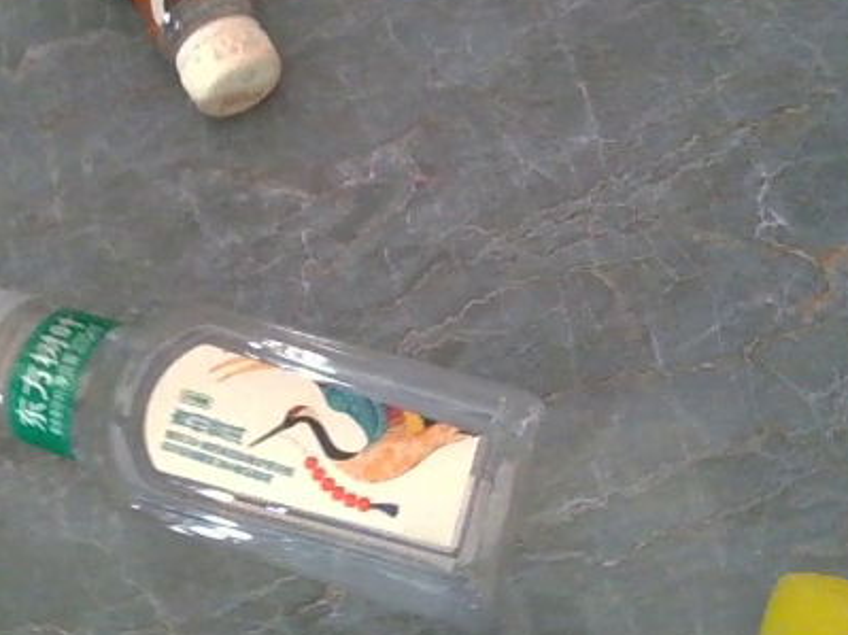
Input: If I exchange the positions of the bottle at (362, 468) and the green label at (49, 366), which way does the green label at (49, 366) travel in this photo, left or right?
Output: right
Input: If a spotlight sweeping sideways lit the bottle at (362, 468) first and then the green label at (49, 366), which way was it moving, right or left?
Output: left
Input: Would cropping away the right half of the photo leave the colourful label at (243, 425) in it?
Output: yes
